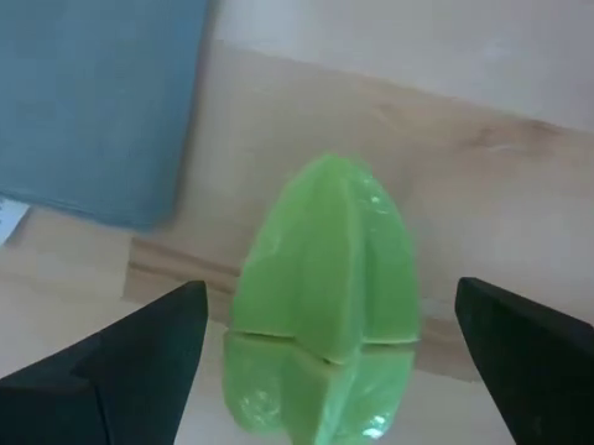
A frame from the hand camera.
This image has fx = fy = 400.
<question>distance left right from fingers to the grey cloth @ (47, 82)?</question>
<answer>7.7 centimetres left.</answer>
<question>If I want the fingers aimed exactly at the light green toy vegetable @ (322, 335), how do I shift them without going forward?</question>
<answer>0.4 centimetres left and 0.2 centimetres down.</answer>
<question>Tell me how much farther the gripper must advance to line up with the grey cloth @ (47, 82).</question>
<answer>1.7 centimetres.</answer>
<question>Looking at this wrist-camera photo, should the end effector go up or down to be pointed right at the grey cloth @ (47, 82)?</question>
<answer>Up.</answer>
